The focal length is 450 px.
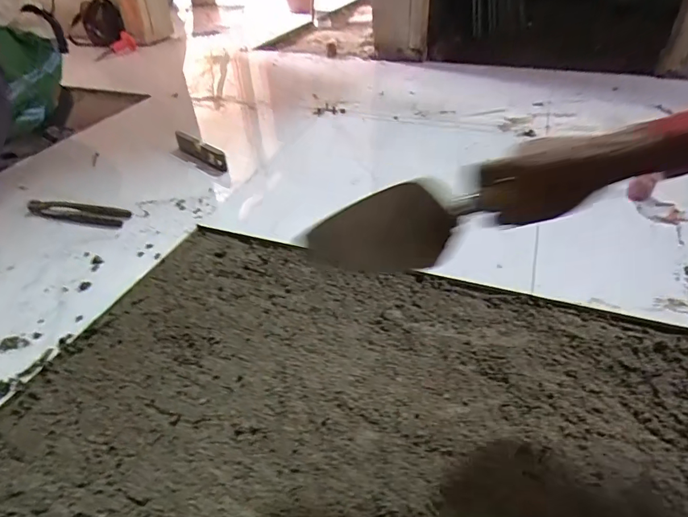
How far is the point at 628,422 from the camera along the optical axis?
520 millimetres

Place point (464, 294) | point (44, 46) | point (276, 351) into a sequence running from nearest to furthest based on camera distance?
point (276, 351) → point (464, 294) → point (44, 46)

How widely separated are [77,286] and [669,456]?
0.842 metres

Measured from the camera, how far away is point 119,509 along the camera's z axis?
45.8 cm

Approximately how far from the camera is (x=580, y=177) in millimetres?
423

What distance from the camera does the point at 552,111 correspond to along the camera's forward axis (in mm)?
1195

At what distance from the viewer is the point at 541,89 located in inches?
51.57

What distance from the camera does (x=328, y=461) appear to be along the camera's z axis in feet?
1.617

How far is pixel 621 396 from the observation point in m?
0.547

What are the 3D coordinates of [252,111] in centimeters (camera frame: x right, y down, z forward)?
(-29.1, -46.3, 142.3)

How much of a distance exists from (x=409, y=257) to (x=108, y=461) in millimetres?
400

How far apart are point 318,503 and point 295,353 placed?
0.197 metres

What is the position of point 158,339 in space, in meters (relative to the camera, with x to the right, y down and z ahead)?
(-0.265, 0.116, 0.645)

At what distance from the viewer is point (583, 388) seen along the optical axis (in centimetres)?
55.6

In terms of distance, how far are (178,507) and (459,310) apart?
440 mm

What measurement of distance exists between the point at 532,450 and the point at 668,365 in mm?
239

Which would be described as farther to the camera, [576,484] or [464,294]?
[464,294]

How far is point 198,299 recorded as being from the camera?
2.331 ft

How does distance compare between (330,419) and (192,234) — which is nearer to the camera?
(330,419)

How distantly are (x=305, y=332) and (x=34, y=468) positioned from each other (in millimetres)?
345

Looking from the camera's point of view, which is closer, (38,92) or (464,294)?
(464,294)

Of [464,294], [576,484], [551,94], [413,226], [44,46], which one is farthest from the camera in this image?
[551,94]

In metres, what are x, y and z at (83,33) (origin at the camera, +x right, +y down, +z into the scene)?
(-1.263, -1.089, 2.183)
